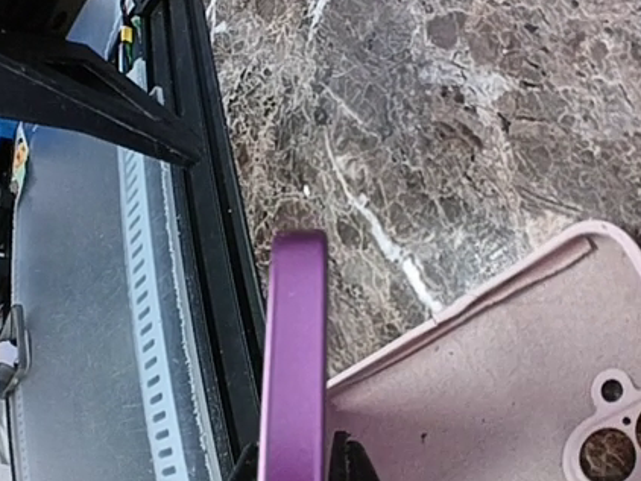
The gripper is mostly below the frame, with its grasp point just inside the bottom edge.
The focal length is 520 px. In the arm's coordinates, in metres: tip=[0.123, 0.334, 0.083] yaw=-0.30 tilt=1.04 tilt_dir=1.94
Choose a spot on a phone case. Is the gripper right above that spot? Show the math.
Phone case: pixel (549, 410)
Going straight down, the gripper lands at: (480, 419)
Gap right in the image ≈ 0.023 m
Gap up in the image ≈ 0.003 m
Image right, in the arm's axes = (cos(yaw), sin(yaw)) = (cos(-0.30), sin(-0.30)) = (0.955, -0.296)
Image up, in the arm's axes = (-sin(yaw), cos(yaw)) = (0.296, 0.955)
Move = gap right * image right + gap up * image up = 0.023 * (0.955, -0.296) + 0.003 * (0.296, 0.955) = (0.023, -0.004) m
New position = tip + move = (0.123, 0.334) + (0.023, -0.004) = (0.146, 0.330) m
Length of the move = sqrt(0.023^2 + (-0.004)^2) = 0.023 m
Lined up (within 0.02 m)? 0.023 >= 0.02, so no
